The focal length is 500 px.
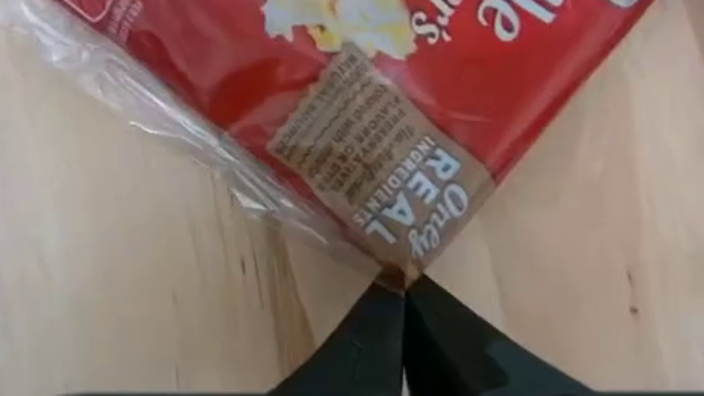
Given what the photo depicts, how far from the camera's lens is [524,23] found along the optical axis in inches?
3.75

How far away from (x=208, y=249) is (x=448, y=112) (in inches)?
2.25

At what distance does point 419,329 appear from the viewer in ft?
0.265

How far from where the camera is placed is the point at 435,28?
0.306 ft

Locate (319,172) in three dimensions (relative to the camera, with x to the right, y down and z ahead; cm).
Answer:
(-0.6, -0.5, 9.2)

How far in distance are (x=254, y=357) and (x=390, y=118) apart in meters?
0.058

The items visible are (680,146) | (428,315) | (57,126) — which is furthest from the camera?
(680,146)

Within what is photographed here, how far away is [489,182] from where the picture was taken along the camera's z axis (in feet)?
0.308

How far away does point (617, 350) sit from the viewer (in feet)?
0.387

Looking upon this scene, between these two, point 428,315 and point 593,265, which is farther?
point 593,265

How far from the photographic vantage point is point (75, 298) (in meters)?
0.101

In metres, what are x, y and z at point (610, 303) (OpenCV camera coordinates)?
(0.063, 0.026, 0.118)

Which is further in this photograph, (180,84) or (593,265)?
(593,265)

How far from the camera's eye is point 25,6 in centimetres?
10.3

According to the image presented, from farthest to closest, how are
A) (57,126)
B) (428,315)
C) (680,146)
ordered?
(680,146) → (57,126) → (428,315)

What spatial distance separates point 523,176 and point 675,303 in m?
0.051

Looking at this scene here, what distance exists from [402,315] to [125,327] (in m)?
0.059

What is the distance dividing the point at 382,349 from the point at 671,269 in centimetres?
9.2

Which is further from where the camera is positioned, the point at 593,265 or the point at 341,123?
the point at 593,265

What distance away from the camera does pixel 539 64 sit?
9.5 centimetres

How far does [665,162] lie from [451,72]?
0.069 metres

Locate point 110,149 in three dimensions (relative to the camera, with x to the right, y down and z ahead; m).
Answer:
(-0.051, -0.010, 0.104)

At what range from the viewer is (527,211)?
0.384ft
